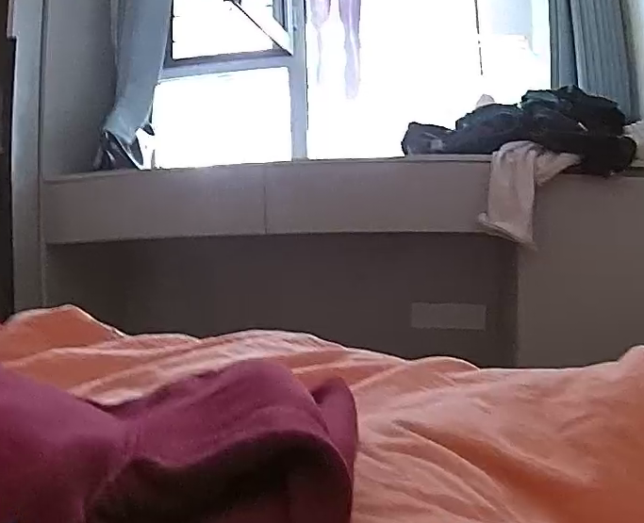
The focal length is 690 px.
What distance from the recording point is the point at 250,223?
193.6cm

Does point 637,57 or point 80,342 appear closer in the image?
point 80,342

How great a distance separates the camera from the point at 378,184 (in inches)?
74.01

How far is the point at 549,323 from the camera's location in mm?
1788

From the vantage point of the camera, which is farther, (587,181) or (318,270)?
(318,270)

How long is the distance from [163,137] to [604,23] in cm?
170.3

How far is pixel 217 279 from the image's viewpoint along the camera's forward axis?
2.440 m

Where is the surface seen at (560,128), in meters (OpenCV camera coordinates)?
(0.631, -0.365, 1.768)

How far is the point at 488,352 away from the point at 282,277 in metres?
0.750

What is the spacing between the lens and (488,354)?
7.596 ft

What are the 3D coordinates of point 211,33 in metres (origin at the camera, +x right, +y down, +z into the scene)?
(-0.420, -0.923, 2.683)

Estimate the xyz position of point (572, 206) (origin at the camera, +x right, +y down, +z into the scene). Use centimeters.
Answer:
(66.3, -16.0, 177.7)

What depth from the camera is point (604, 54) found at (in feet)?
7.206

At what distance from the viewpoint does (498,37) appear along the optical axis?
268.8cm

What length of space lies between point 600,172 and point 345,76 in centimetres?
131.9

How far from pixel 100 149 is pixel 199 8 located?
2.598 feet

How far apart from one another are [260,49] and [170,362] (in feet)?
7.207

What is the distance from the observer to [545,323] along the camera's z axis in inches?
70.49

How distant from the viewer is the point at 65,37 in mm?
2146

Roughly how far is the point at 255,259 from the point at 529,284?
0.997 metres

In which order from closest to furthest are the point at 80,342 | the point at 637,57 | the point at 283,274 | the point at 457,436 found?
the point at 457,436 → the point at 80,342 → the point at 637,57 → the point at 283,274

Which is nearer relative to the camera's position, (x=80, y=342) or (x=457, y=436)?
(x=457, y=436)

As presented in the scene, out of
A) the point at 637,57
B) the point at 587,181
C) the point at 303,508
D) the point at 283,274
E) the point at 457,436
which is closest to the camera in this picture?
the point at 303,508
